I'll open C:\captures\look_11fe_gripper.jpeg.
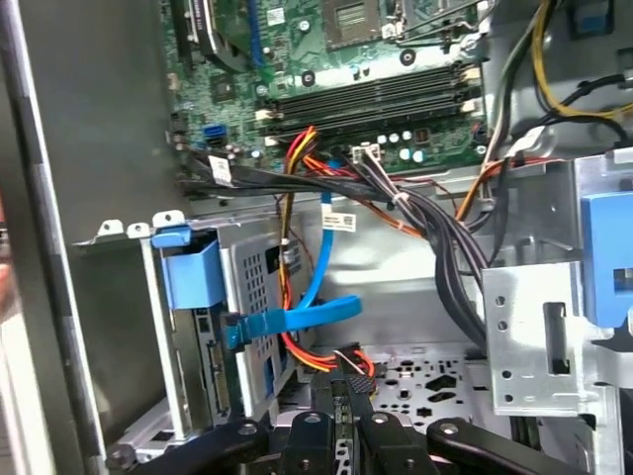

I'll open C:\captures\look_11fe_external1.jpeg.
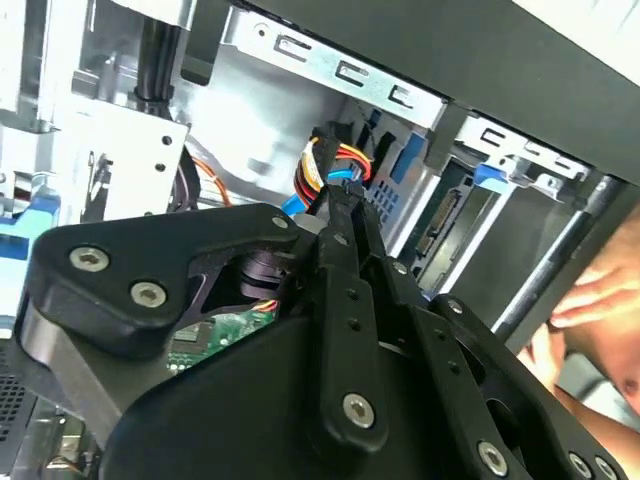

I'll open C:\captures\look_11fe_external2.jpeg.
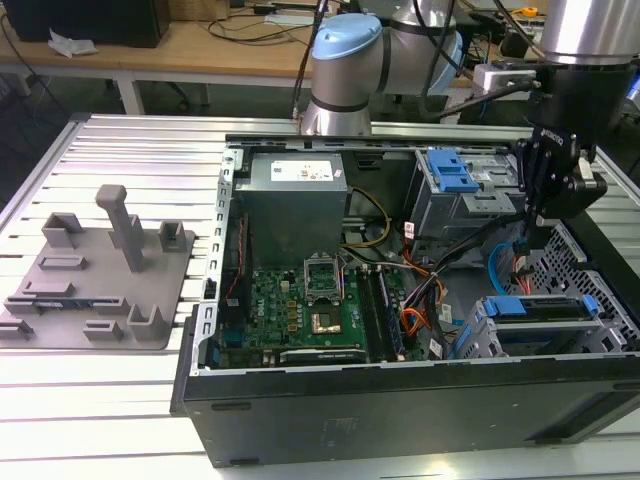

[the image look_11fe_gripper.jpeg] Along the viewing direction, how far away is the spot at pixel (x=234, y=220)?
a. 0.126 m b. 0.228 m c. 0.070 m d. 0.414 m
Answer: b
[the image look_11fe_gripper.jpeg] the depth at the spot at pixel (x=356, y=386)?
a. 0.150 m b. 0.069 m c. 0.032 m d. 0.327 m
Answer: a
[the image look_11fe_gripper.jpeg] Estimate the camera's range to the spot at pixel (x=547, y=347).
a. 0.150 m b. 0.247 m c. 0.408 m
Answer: a
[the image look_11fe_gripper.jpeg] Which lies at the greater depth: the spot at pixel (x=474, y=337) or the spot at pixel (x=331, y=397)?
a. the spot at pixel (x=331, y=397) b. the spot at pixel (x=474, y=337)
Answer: b
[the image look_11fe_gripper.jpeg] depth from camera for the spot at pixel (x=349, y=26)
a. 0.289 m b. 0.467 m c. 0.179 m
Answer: a
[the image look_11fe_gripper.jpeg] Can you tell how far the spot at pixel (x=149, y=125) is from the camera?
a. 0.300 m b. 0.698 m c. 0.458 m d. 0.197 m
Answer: a
